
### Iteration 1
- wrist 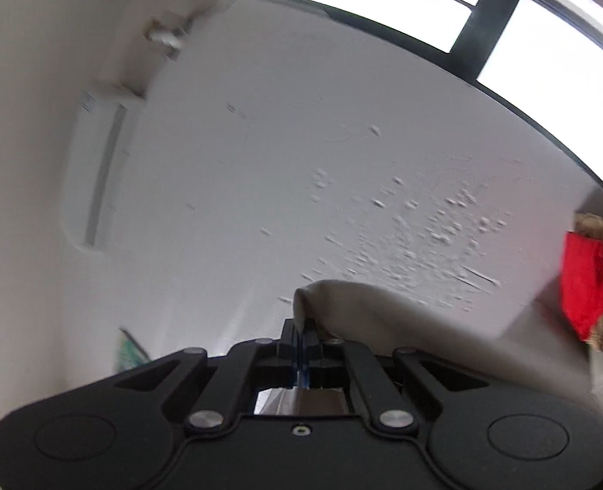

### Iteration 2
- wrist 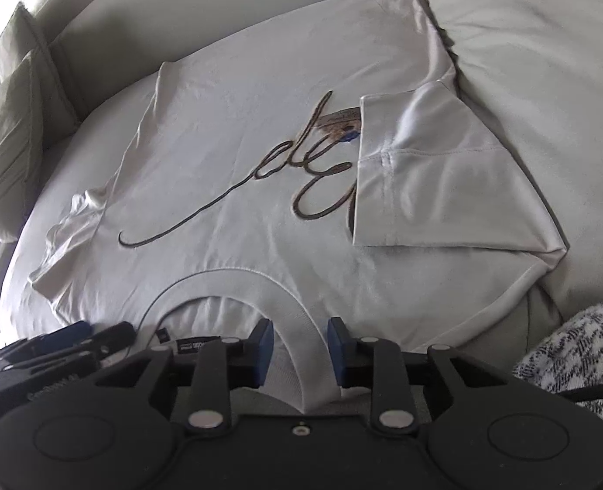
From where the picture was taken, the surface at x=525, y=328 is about 0.15 metres away.
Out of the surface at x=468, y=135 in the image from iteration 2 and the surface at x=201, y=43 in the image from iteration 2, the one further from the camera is the surface at x=201, y=43 in the image from iteration 2.
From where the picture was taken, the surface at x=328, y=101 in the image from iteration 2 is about 0.32 metres away.
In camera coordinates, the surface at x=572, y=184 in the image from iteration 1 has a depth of 0.64 metres.
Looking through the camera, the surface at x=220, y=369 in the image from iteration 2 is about 0.08 metres away.
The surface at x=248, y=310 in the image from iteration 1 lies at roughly 1.14 metres from the camera.
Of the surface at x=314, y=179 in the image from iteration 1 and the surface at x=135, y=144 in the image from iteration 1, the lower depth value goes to the surface at x=314, y=179 in the image from iteration 1.
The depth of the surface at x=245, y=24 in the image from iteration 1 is 1.05 metres.
